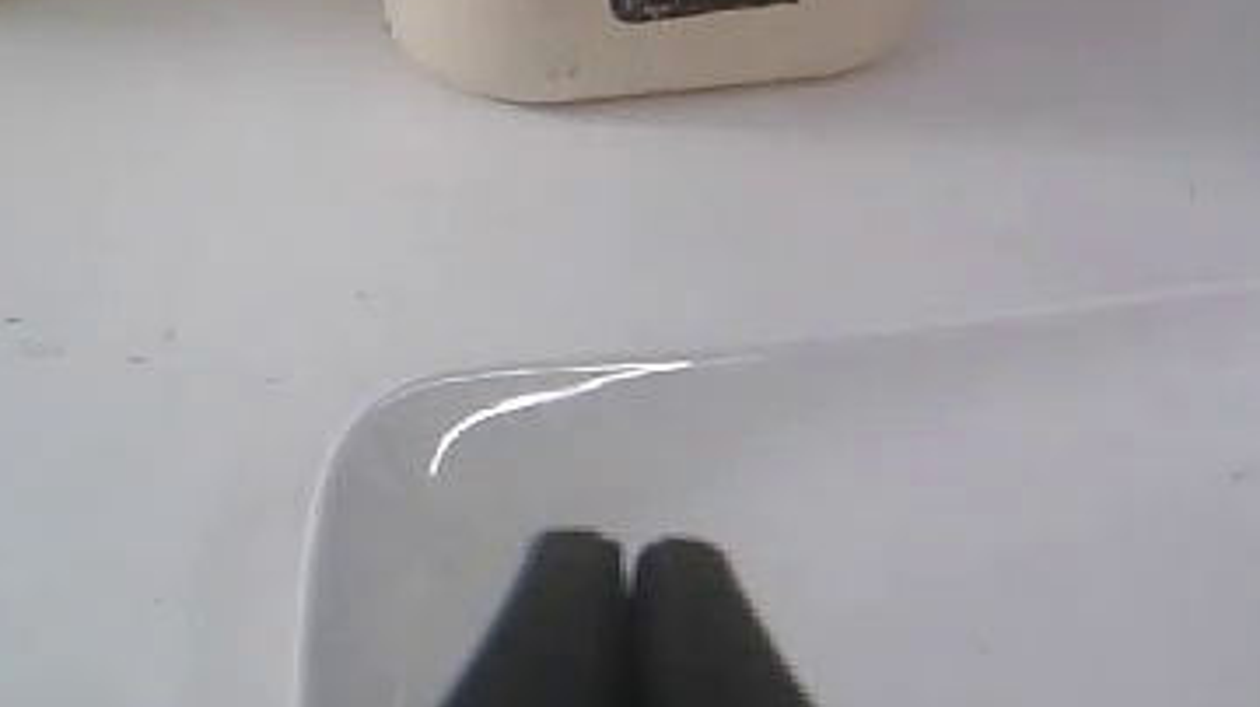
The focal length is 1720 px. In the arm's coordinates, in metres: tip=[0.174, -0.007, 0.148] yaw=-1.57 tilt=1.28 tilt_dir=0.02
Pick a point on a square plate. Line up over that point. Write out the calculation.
Square plate: at (1209, 610)
Where the gripper would land: below the image
Offset right in the image ~ 0.108 m
Offset up in the image ~ 0.140 m
Image right, in the arm's axes = (cos(yaw), sin(yaw)) = (cos(-1.57), sin(-1.57)) = (0.001, -1.000)
Image up, in the arm's axes = (-sin(yaw), cos(yaw)) = (1.000, 0.001)
Move = offset right * image right + offset up * image up = 0.108 * (0.001, -1.000) + 0.140 * (1.000, 0.001) = (0.140, -0.108) m
New position = tip + move = (0.174, -0.007) + (0.140, -0.108) = (0.314, -0.115) m
Distance to move = sqrt(0.140**2 + (-0.108)**2) = 0.177 m
Lined up already (within 0.02 m)? 0.177 >= 0.02, so no
